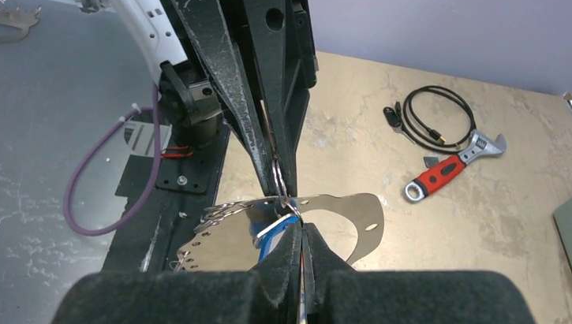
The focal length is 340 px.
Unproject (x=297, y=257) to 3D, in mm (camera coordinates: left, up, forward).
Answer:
(-3, -27, 97)

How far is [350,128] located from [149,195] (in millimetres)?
338

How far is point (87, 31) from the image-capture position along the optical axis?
0.627 m

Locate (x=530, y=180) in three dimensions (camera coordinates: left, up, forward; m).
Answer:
(-0.441, -0.034, 0.587)

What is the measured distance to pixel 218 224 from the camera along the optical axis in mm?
161

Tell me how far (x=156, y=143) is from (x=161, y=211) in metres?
0.091

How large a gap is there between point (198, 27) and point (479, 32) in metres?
0.694

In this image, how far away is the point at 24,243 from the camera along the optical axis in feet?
1.388

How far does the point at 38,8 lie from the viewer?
25.13 inches

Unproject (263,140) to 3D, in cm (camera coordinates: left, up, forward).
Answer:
(1.0, 1.0, 15.8)

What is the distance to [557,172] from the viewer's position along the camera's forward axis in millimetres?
607

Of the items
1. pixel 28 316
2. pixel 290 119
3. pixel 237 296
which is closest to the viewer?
pixel 237 296

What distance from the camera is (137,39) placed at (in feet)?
1.381

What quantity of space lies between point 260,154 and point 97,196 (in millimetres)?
393

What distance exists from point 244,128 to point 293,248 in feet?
0.227

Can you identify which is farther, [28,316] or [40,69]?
[40,69]

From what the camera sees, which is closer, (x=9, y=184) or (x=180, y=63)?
(x=180, y=63)

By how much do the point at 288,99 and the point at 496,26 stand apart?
0.676m

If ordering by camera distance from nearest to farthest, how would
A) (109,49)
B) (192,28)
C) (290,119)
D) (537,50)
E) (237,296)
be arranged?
(237,296)
(192,28)
(290,119)
(109,49)
(537,50)

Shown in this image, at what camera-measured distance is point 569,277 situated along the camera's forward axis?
0.494m

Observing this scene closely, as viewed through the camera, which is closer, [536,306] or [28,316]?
[28,316]

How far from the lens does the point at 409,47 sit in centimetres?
70.2

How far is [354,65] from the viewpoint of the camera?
688 mm
